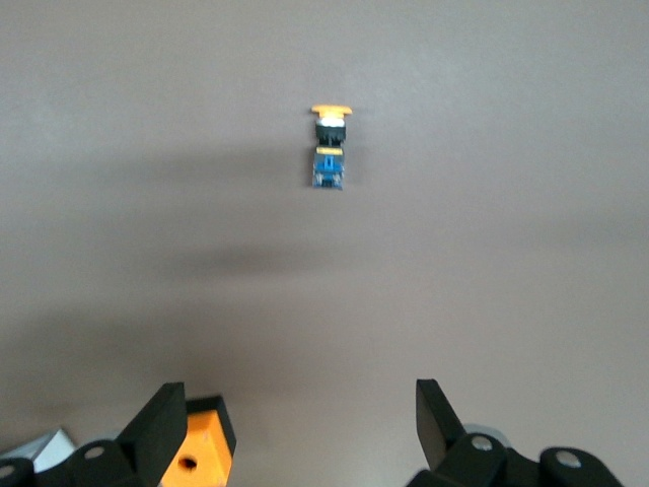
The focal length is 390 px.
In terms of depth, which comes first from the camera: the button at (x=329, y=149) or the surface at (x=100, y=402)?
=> the button at (x=329, y=149)
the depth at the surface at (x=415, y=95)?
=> 387 millimetres
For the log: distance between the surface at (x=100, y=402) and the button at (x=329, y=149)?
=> 413 millimetres
